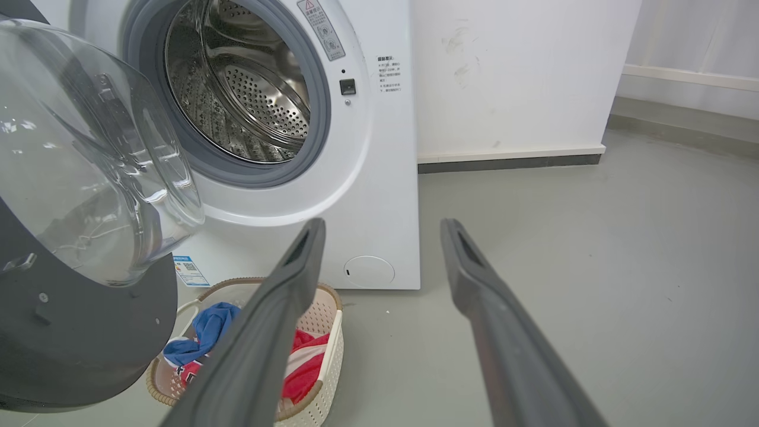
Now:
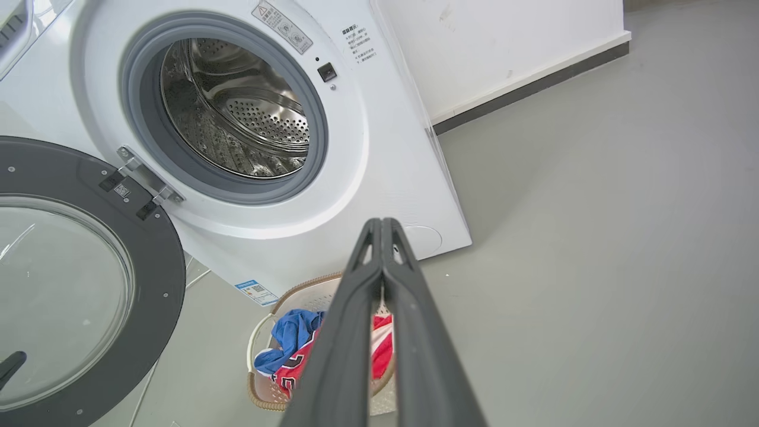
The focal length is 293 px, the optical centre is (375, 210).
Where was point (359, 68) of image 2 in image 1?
[379, 95]
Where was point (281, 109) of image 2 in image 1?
[279, 95]
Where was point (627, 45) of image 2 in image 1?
[599, 157]
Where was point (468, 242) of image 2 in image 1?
[417, 286]
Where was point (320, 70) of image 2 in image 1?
[342, 82]
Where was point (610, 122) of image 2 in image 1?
[567, 217]
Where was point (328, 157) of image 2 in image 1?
[318, 161]
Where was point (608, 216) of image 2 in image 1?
[544, 301]
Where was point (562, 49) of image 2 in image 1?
[546, 140]
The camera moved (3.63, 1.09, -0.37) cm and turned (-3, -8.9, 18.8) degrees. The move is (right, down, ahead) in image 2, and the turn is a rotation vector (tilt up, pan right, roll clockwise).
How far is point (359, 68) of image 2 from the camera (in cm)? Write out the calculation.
In image 1: (379, 95)
Lens distortion: small
Corrected for the turn = (379, 95) rotated by (3, 8.9, -18.8) degrees = (384, 74)
Parallax in x = 384 − 359 = 25 px
Pixels from centre = 384 − 375 = 9 px
Depth = (focal length × move right − pixels from centre × move ahead) / parallax = (293 × 3.63 − 9 × (-0.37)) / 25 = (1063.59 − (-3.33)) / 25 = 1066.92 / 25 = 42.7 cm
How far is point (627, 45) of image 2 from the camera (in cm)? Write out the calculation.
In image 1: (599, 157)
Lens distortion: too large to triangulate
Depth by eye ≈ 91.3 cm
